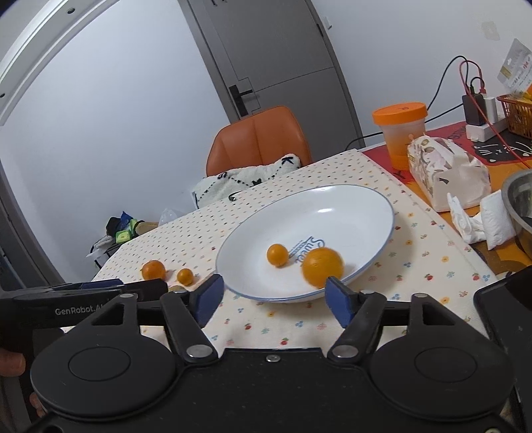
If the camera pans left, will the white plate at (349, 220) drift toward the middle of the frame?
no

Hit the white plate at (349, 220) sideways toward the farthest side edge of the frame. Which way is that, left or right?
left

